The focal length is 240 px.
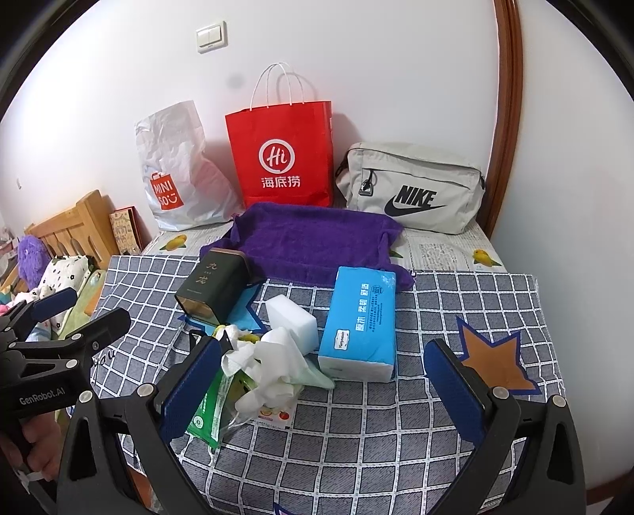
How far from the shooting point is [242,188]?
579 millimetres

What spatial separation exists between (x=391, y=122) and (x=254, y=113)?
1.144 feet

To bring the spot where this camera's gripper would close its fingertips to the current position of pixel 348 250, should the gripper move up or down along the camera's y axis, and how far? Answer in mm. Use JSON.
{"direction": "up", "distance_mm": 74}

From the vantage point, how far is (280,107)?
43.1 cm

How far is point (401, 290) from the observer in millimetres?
398

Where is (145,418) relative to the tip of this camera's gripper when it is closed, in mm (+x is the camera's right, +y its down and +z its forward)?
(-54, 8, -81)

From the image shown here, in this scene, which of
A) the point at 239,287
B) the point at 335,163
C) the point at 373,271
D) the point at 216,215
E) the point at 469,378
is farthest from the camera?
the point at 335,163

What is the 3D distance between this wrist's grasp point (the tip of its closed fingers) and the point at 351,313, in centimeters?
17.8

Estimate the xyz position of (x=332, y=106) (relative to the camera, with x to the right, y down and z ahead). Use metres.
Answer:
(0.027, -0.420, 0.529)

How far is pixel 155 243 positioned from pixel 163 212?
95mm

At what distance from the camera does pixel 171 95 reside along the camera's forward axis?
0.484 metres

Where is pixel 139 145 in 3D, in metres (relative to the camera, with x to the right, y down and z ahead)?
(-0.422, -0.287, 0.390)

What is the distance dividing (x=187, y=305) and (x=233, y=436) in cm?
21.4

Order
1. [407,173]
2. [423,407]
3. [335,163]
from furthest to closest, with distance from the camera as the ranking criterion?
1. [335,163]
2. [407,173]
3. [423,407]

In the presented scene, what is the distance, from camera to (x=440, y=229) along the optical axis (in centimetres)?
52.5

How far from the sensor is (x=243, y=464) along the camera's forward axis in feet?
0.680

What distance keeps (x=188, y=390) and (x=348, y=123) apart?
0.657m

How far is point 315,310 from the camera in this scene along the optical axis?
38.4 cm

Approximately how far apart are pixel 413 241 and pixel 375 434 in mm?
399

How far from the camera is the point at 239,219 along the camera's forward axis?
1.726ft

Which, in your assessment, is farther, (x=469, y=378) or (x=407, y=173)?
(x=407, y=173)

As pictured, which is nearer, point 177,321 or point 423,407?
point 423,407

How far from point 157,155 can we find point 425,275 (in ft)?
2.048

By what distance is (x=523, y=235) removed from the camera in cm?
49.6

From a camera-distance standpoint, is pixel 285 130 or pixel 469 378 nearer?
pixel 469 378

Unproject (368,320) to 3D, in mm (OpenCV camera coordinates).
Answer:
(57, 62, 291)

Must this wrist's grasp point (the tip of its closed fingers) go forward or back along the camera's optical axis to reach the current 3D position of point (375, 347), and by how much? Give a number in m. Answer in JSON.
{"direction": "forward", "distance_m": 0.136}
